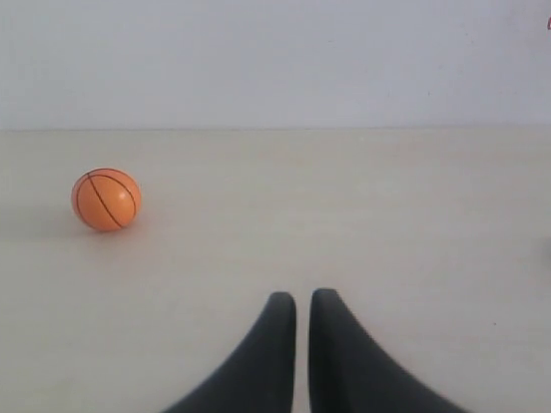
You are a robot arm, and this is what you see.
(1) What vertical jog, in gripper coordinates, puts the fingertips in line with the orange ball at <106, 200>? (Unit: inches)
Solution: Move the gripper 2.9in down.
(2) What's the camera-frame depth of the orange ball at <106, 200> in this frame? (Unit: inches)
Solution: I'd say 18.1in.
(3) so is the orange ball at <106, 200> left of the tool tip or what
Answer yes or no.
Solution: Yes
